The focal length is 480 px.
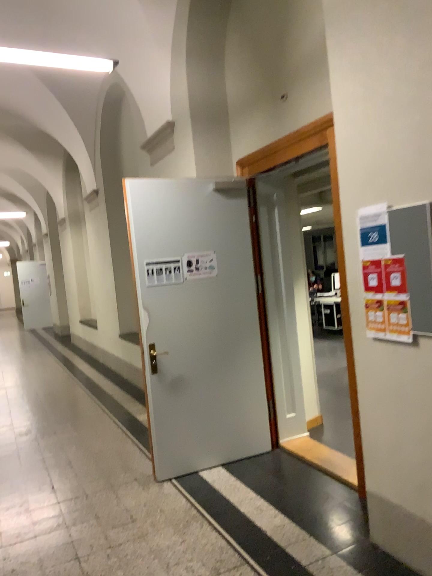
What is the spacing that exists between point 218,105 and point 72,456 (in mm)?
3423

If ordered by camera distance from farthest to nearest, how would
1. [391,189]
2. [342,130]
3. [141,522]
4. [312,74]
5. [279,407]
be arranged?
[279,407] > [312,74] > [141,522] > [342,130] > [391,189]

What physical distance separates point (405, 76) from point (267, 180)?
6.85 feet

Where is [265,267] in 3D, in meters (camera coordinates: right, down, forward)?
(0.43, -0.12, 4.08)

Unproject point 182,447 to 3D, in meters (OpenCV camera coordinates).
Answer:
(-0.26, 1.31, 3.78)

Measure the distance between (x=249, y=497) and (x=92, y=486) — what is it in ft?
4.09

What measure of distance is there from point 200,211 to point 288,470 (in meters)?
2.09

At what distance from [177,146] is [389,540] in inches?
135

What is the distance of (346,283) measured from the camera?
2637mm

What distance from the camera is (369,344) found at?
256cm

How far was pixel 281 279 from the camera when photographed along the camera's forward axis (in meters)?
4.20

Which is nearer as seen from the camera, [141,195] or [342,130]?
[342,130]

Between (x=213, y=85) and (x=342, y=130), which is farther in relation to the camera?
(x=213, y=85)

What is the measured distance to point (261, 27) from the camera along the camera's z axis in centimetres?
373

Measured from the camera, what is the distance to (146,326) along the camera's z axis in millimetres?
3650

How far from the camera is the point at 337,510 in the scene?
2.95 metres

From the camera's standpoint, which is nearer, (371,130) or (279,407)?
(371,130)

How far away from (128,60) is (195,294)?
2483mm

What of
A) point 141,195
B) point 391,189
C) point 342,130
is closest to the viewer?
point 391,189

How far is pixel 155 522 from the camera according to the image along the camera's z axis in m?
3.04

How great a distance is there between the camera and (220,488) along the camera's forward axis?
3385 mm

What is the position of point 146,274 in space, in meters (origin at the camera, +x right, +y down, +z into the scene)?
(-0.52, -0.05, 3.62)

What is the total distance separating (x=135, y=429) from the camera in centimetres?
470
